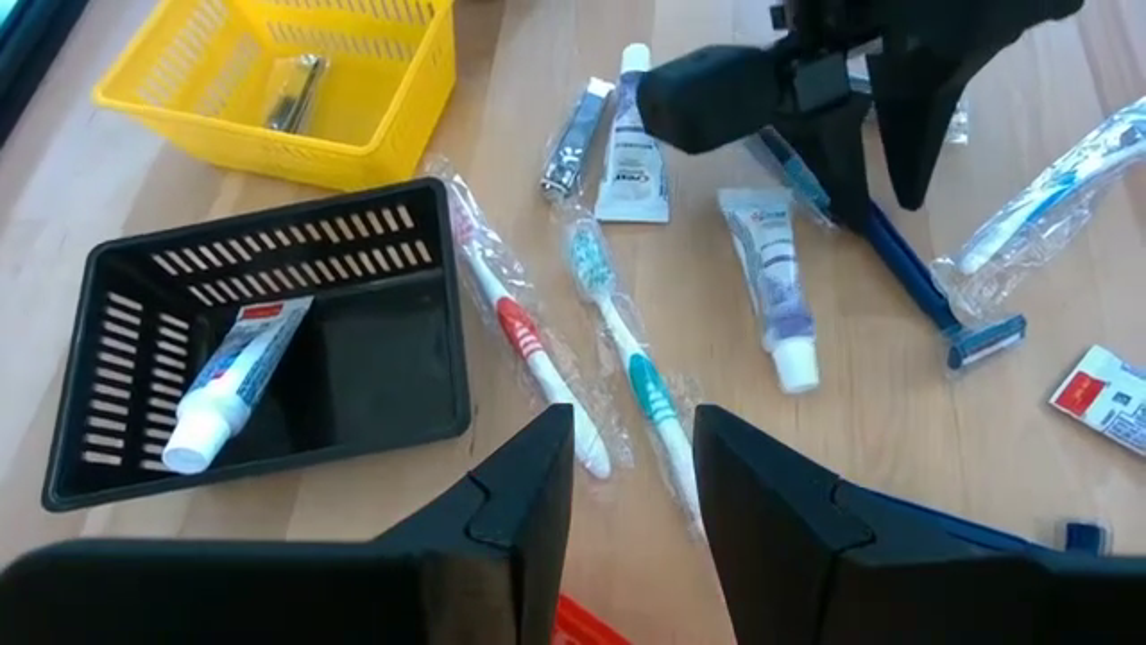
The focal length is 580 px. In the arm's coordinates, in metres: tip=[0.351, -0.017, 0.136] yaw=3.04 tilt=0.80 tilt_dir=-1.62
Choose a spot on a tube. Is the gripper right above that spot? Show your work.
Tube: pixel (224, 393)
Spot straight below the gripper: (623, 525)
Offset right in the image ≈ -0.151 m
Offset up in the image ≈ 0.043 m
Image right, in the arm's axes = (cos(yaw), sin(yaw)) = (cos(3.04), sin(3.04)) = (-0.995, 0.101)
Image up, in the arm's axes = (-sin(yaw), cos(yaw)) = (-0.101, -0.995)
Move = offset right · image right + offset up · image up = -0.151 · (-0.995, 0.101) + 0.043 · (-0.101, -0.995) = (0.146, -0.058) m
Target = tip + move = (0.351, -0.017) + (0.146, -0.058) = (0.497, -0.075) m
Distance to move = √(0.146² + (-0.058)²) = 0.157 m
Lined up (within 0.02 m)? 0.157 ≥ 0.02, so no
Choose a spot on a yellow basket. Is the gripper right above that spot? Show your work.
Yellow basket: pixel (185, 81)
Spot straight below the gripper: (623, 525)
Offset right in the image ≈ -0.227 m
Offset up in the image ≈ 0.222 m
Image right, in the arm's axes = (cos(yaw), sin(yaw)) = (cos(3.04), sin(3.04)) = (-0.995, 0.101)
Image up, in the arm's axes = (-sin(yaw), cos(yaw)) = (-0.101, -0.995)
Move = offset right · image right + offset up · image up = -0.227 · (-0.995, 0.101) + 0.222 · (-0.101, -0.995) = (0.203, -0.244) m
Target = tip + move = (0.351, -0.017) + (0.203, -0.244) = (0.554, -0.261) m
Distance to move = √(0.203² + (-0.244)²) = 0.317 m
Lined up (within 0.02 m)? 0.317 ≥ 0.02, so no
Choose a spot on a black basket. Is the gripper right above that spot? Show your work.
Black basket: pixel (367, 391)
Spot straight below the gripper: (623, 525)
Offset right in the image ≈ -0.116 m
Offset up in the image ≈ 0.060 m
Image right, in the arm's axes = (cos(yaw), sin(yaw)) = (cos(3.04), sin(3.04)) = (-0.995, 0.101)
Image up, in the arm's axes = (-sin(yaw), cos(yaw)) = (-0.101, -0.995)
Move = offset right · image right + offset up · image up = -0.116 · (-0.995, 0.101) + 0.060 · (-0.101, -0.995) = (0.109, -0.071) m
Target = tip + move = (0.351, -0.017) + (0.109, -0.071) = (0.460, -0.088) m
Distance to move = √(0.109² + (-0.071)²) = 0.130 m
Lined up (within 0.02 m)? 0.130 ≥ 0.02, so no
